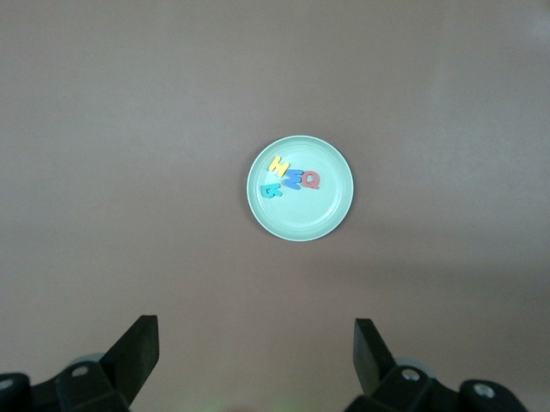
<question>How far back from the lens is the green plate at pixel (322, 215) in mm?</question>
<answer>649 mm</answer>
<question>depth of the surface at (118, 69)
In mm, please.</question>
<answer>636 mm</answer>
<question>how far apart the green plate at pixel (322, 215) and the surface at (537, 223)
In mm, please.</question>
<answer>424 mm</answer>
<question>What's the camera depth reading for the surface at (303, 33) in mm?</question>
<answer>619 mm</answer>
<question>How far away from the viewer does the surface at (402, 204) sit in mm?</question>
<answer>651 mm</answer>
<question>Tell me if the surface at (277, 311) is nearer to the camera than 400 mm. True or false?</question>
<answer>false</answer>
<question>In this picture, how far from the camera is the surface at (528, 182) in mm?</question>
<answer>639 mm</answer>
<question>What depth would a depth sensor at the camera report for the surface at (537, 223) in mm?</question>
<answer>649 mm</answer>
